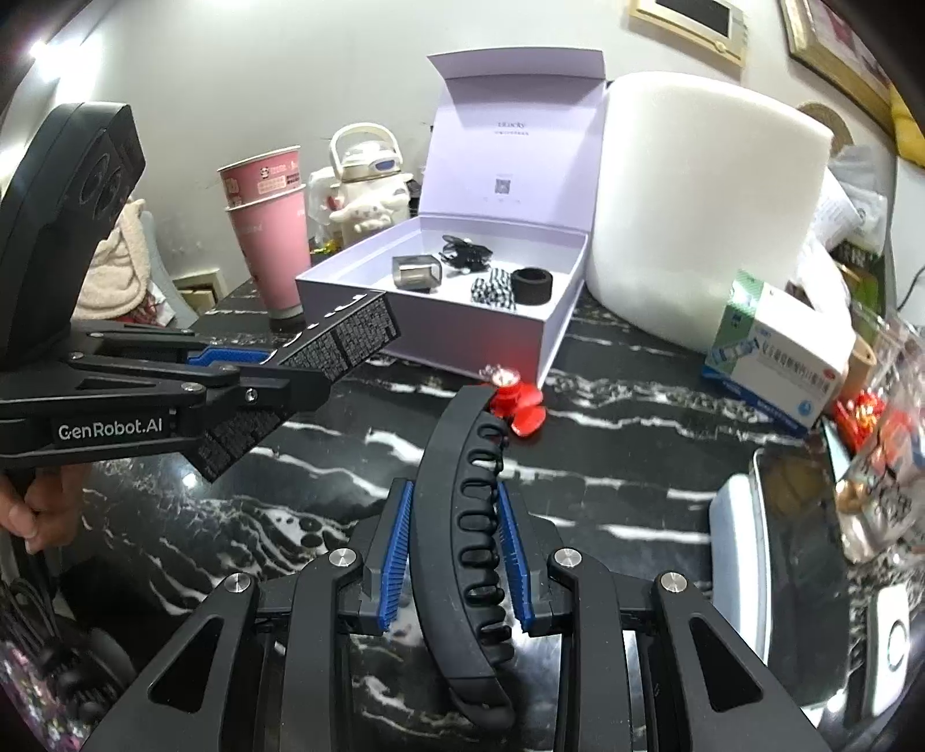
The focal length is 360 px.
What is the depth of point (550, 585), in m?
0.073
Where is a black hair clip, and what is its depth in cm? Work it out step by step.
Location: (467, 257)
Endpoints: (442, 250), (488, 261)
Apparent size = √((488 - 442)² + (261 - 250)²) = 47 px
Physical size ≈ 5.4 cm
Depth = focal length × physical size / apparent size = 360 × 5.4 / 47 = 41.4 cm
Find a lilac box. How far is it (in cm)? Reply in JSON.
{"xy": [518, 126], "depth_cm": 34.2}
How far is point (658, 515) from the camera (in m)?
0.165
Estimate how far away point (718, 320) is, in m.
0.248
